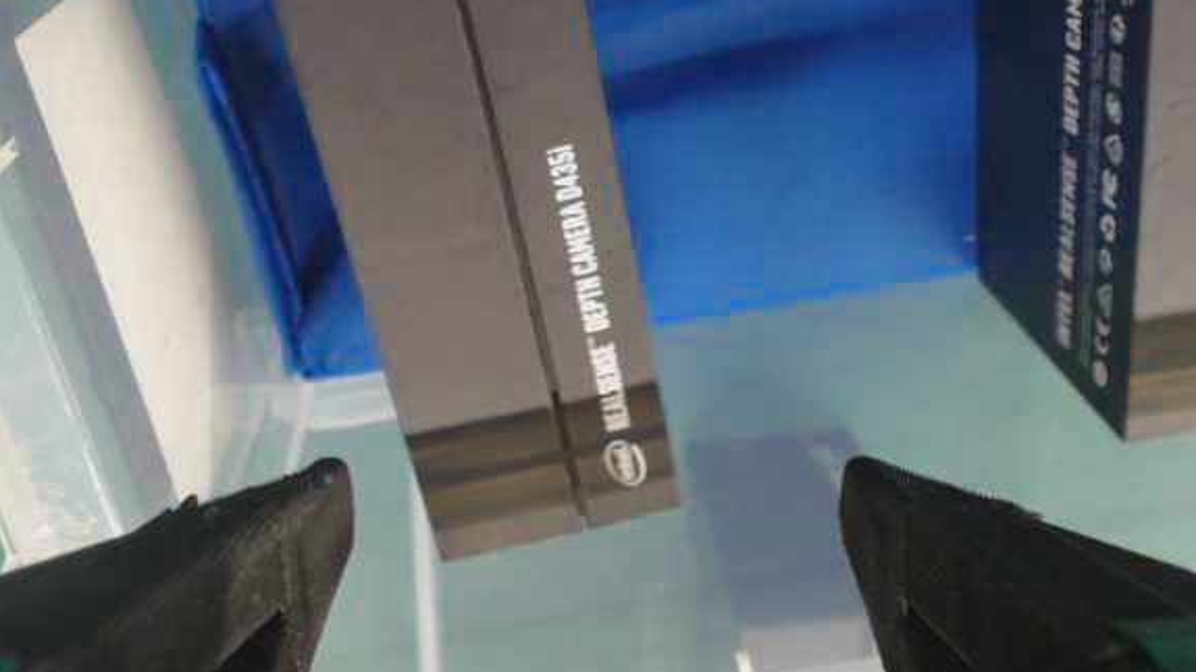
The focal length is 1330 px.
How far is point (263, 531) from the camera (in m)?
0.13
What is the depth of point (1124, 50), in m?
0.25
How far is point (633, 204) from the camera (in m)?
0.34
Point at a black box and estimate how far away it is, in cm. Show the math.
Location: (446, 63)
Edges: (352, 257), (618, 190)
Size in pixels = √((618 - 352)² + (257 - 190)²) = 274 px
Actual size ≈ 5.2 cm
Depth = focal length × actual size / size in pixels = 1330 × 5.2 / 274 = 25.2 cm
